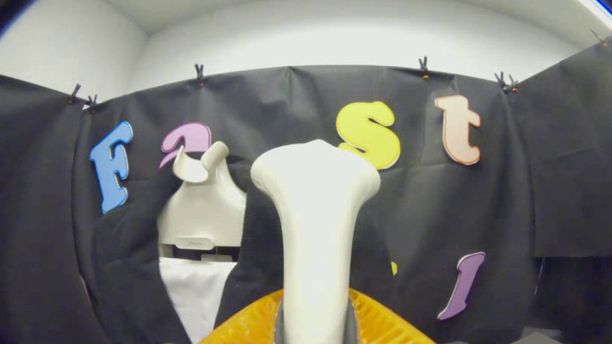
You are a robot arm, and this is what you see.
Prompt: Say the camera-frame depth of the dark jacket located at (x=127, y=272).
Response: about 0.200 m

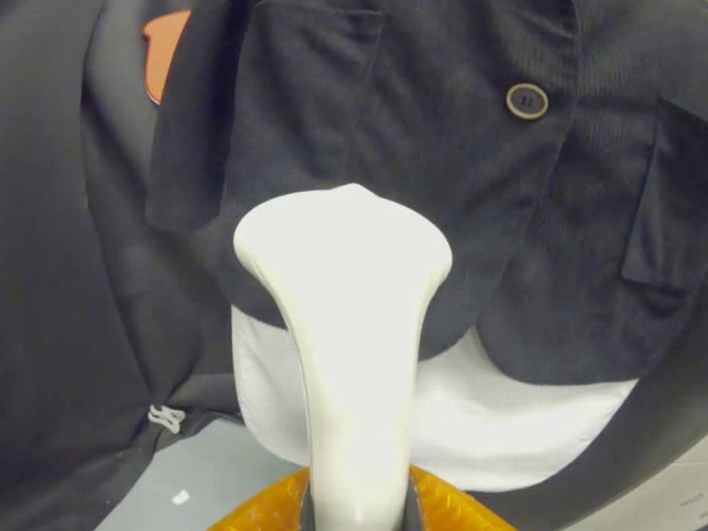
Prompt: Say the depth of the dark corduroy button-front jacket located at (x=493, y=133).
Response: about 0.183 m

